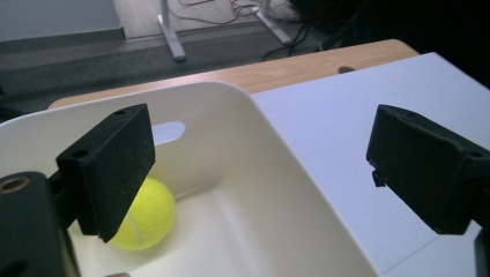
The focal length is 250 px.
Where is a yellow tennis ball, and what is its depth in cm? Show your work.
Position in the image: (143, 222)
Endpoints: (132, 250), (167, 188)
Size in the image = sqrt((167 - 132)^2 + (250 - 188)^2) = 71 px
True size ≈ 6.1 cm
Distance from the camera = focal length * true size / size in the image = 250 * 6.1 / 71 = 21.5 cm
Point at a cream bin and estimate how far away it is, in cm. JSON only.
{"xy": [277, 191], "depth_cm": 19.5}
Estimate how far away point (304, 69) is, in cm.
51.9
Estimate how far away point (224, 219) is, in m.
0.273
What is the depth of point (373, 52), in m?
0.605
